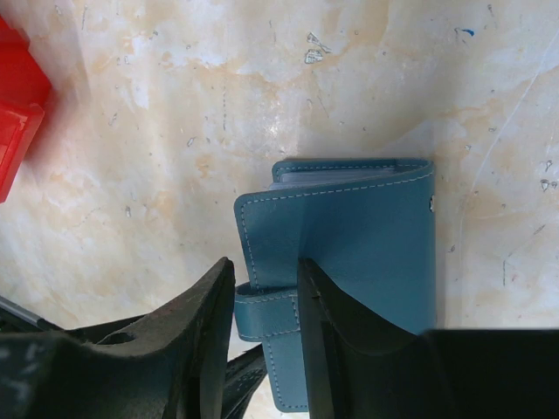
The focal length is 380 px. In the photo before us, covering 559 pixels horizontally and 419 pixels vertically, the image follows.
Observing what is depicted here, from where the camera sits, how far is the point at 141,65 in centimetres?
20.7

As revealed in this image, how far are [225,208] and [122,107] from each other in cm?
8.9

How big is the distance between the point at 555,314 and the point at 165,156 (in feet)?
0.68

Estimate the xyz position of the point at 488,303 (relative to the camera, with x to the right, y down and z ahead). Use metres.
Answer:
(0.090, 0.041, 0.162)

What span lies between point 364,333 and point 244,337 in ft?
0.31

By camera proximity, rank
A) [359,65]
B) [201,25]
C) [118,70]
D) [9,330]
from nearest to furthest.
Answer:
[359,65] → [201,25] → [118,70] → [9,330]

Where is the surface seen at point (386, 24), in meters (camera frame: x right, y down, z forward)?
(0.040, -0.069, 0.141)

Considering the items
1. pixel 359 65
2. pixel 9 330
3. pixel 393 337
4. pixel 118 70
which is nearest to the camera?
pixel 393 337

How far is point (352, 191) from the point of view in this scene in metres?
0.14

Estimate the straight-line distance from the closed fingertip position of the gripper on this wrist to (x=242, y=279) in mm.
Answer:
85

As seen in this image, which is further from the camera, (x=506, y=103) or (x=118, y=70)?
(x=118, y=70)

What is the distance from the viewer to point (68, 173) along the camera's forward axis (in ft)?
0.92

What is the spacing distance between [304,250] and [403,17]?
0.307 ft

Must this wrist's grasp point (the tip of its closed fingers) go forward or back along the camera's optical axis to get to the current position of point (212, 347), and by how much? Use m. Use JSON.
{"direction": "back", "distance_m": 0.056}

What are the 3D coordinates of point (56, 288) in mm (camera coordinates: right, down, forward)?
(-219, 78, 365)

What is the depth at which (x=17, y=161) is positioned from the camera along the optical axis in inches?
10.20

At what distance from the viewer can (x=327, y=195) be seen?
140 millimetres

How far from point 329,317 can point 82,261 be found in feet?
0.97

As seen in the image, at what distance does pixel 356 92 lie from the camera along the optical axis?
156 mm

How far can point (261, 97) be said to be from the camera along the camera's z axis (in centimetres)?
17.8

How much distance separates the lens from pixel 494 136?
0.452ft

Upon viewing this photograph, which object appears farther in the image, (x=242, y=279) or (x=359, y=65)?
(x=242, y=279)

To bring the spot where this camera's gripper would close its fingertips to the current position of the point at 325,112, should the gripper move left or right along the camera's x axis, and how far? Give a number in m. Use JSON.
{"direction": "right", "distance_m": 0.025}

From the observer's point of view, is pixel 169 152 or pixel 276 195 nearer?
pixel 276 195

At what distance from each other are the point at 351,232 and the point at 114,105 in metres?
0.17

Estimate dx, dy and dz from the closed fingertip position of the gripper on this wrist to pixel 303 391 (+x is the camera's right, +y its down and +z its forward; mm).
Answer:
(16, 59, 18)

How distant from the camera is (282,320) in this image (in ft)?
0.51
